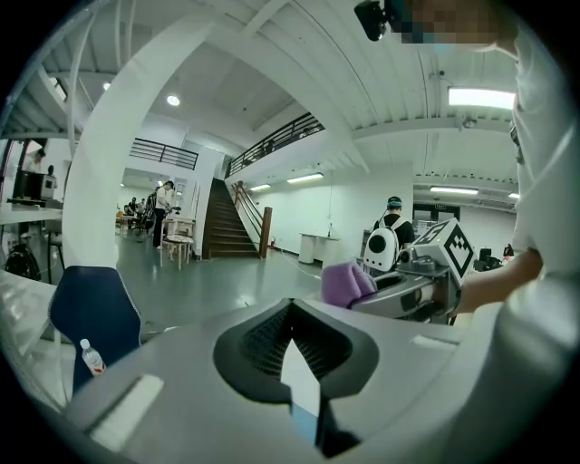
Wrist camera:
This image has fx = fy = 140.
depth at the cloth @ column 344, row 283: 14 cm
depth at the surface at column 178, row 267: 164 cm
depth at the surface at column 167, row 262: 173 cm
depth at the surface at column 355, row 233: 290 cm
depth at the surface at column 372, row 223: 268 cm
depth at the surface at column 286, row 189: 432 cm
